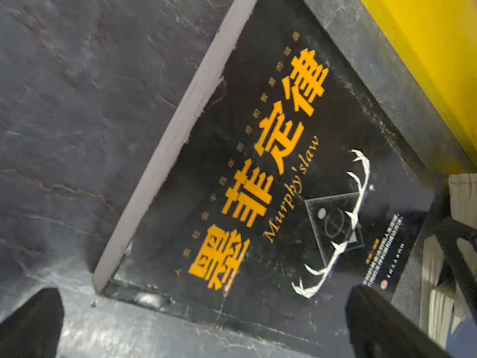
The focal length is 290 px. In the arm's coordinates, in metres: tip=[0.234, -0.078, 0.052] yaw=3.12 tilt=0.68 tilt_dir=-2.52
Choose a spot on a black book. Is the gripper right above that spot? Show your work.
Black book: pixel (283, 195)
Going straight down, the gripper lands at: (158, 272)
Offset right in the picture ≈ 0.068 m
Offset up in the picture ≈ 0.020 m
Picture right, in the arm's axes = (cos(yaw), sin(yaw)) = (cos(3.12), sin(3.12)) = (-1.000, 0.022)
Picture up, in the arm's axes = (-sin(yaw), cos(yaw)) = (-0.022, -1.000)
Move = offset right * picture right + offset up * picture up = 0.068 * (-1.000, 0.022) + 0.020 * (-0.022, -1.000) = (-0.068, -0.019) m
Goal = tip + move = (0.234, -0.078) + (-0.068, -0.019) = (0.166, -0.097) m
Distance to move = sqrt((-0.068)^2 + (-0.019)^2) = 0.071 m
Lined up (within 0.02 m)? 0.071 >= 0.02, so no
